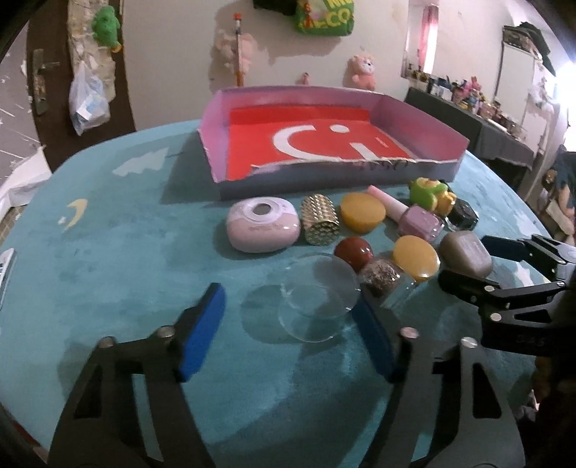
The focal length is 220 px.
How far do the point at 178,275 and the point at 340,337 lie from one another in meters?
0.111

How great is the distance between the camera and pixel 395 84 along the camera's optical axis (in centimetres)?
115.2

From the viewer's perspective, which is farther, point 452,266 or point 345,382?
point 452,266

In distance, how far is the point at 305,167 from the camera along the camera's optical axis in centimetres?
17.2

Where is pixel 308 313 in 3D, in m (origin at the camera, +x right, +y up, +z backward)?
(0.010, -0.036, -0.091)

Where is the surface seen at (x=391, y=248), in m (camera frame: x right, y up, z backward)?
(0.082, -0.014, -0.160)

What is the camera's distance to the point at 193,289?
131 millimetres

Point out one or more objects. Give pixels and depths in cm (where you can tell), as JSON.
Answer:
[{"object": "clear dish", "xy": [317, 295]}, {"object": "blue cloth", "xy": [108, 252], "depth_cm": 14.5}, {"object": "red ball", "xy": [355, 252], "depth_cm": 12.8}, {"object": "glitter jar", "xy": [382, 277], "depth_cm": 11.2}, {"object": "yellow disc", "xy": [416, 257], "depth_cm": 13.1}]

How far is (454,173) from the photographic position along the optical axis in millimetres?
230

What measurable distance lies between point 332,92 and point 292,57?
0.979m

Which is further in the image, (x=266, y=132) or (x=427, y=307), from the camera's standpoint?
(x=266, y=132)

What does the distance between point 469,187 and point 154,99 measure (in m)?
1.464

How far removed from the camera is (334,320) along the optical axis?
92 millimetres

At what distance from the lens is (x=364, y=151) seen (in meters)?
0.280

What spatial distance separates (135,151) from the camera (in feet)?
0.950

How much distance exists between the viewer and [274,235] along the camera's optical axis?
141mm

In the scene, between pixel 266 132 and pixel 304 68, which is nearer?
pixel 266 132

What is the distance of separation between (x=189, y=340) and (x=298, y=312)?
4.7 centimetres
